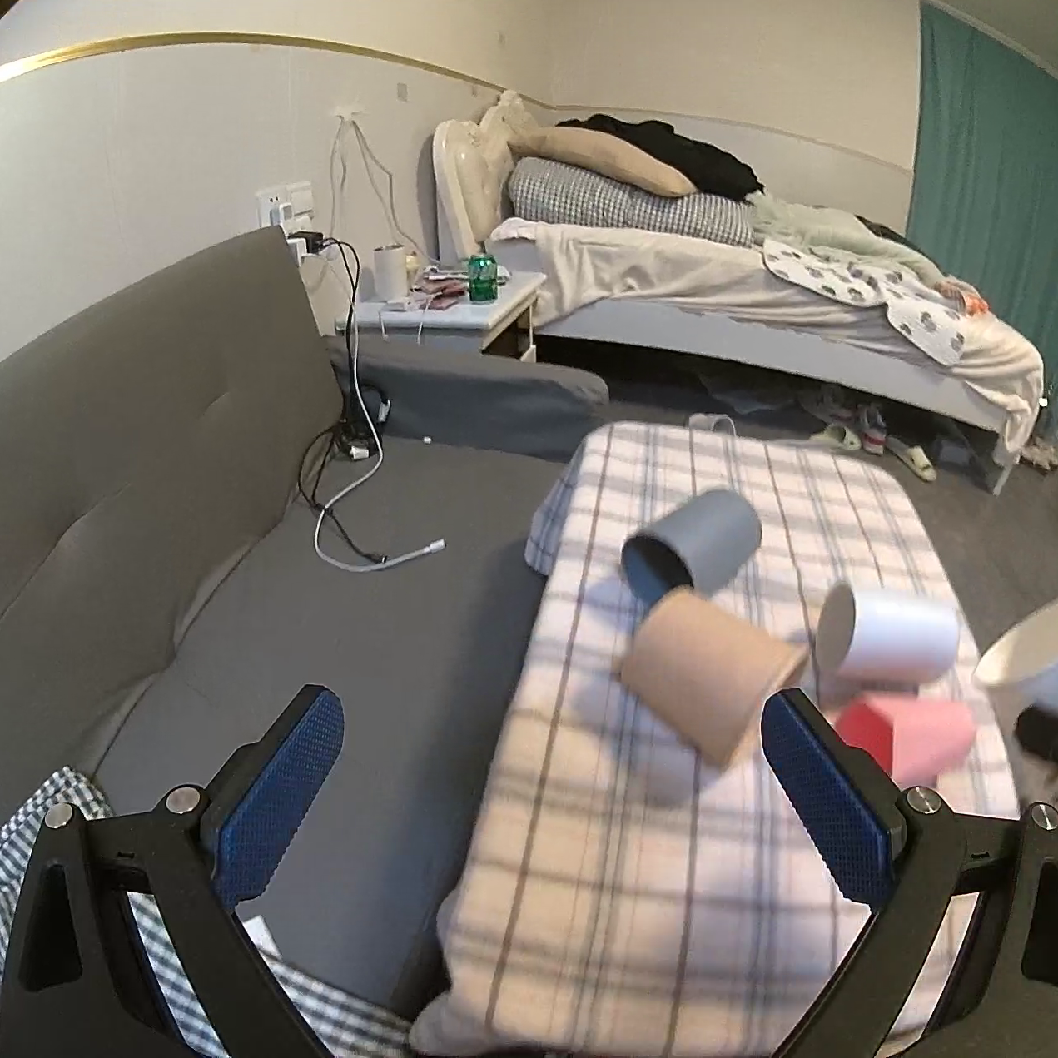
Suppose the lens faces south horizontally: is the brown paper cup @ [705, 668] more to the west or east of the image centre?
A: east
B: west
B

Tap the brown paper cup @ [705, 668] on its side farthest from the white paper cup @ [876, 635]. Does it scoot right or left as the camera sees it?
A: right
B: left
A

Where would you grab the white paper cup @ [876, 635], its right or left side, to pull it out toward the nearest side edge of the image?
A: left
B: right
B

